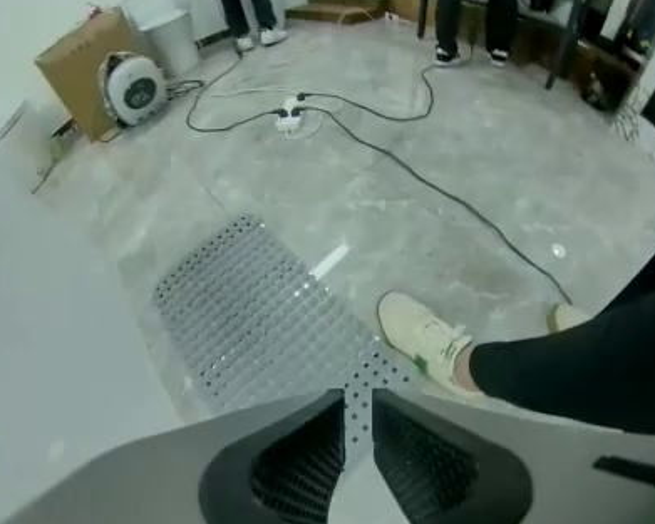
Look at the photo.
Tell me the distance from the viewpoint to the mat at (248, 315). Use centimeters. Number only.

56.8

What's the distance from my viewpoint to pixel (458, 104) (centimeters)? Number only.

89.6

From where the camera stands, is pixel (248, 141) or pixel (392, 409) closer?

pixel (392, 409)

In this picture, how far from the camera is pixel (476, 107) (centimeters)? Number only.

87.9

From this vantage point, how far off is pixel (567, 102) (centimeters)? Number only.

90.7

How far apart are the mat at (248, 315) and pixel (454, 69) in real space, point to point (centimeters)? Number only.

154.8

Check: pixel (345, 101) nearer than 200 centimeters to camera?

Yep.

